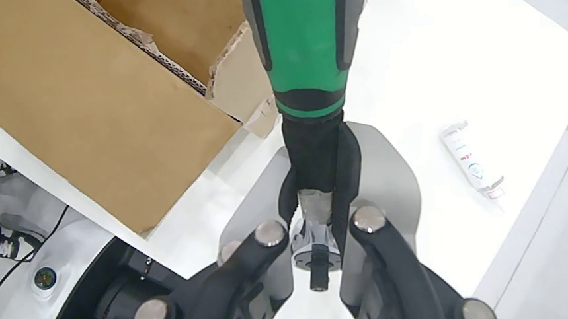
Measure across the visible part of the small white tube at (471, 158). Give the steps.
True span ≈ 12.2 cm
Edge pixels: (450, 125), (497, 198)
Span in pixels = √((497 - 450)² + (198 - 125)²) = 87 px
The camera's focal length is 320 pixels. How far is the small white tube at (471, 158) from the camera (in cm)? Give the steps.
Depth = focal length · true span / span in pixels = 320 · 12.2 / 87 = 44.9 cm
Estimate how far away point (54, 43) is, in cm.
26.6
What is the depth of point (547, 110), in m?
0.469
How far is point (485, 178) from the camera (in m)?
0.419
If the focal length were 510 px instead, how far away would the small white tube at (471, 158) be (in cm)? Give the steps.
Depth = focal length · true span / span in pixels = 510 · 12.2 / 87 = 71.5 cm
